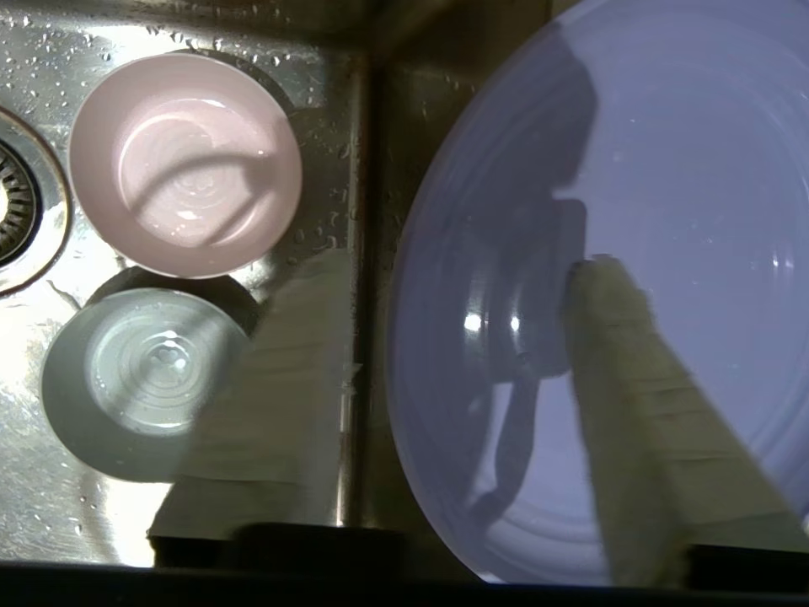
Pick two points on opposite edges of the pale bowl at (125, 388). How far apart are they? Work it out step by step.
Physical size ≈ 12.4 cm
Opposite edges: (85, 463), (177, 291)
Size in the image = √((177 - 85)² + (463 - 291)²) = 195 px
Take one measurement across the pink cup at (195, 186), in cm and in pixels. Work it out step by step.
Physical size ≈ 12.8 cm
Opposite edges: (139, 59), (233, 270)
Size in the image = √((233 - 139)² + (270 - 59)²) = 231 px
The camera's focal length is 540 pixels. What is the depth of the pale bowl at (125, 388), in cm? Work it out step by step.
Distance from the camera = focal length × physical size / size in the image = 540 × 12.4 / 195 = 34.3 cm
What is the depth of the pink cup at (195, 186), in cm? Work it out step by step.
Distance from the camera = focal length × physical size / size in the image = 540 × 12.8 / 231 = 29.9 cm
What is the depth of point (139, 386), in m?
0.35
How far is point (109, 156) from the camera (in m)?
0.32
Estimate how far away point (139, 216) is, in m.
0.33
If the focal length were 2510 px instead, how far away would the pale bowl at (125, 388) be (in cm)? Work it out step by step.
Distance from the camera = focal length × physical size / size in the image = 2510 × 12.4 / 195 = 159.6 cm
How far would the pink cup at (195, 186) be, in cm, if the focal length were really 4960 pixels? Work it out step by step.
Distance from the camera = focal length × physical size / size in the image = 4960 × 12.8 / 231 = 274.8 cm
